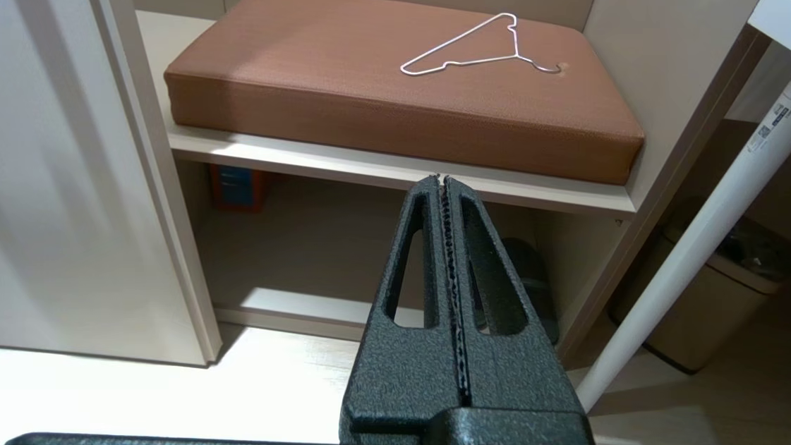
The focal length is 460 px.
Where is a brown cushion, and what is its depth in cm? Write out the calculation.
Position in the image: (286, 74)
Edge pixels: (186, 48), (628, 109)
Size in pixels = sqrt((628 - 186)^2 + (109 - 48)^2) = 446 px
Actual size: about 65.7 cm
Distance from the camera = focal length * actual size / size in pixels = 460 * 65.7 / 446 = 67.8 cm
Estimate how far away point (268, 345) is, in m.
0.883
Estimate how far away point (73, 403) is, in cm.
76.6
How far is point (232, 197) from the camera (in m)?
1.021
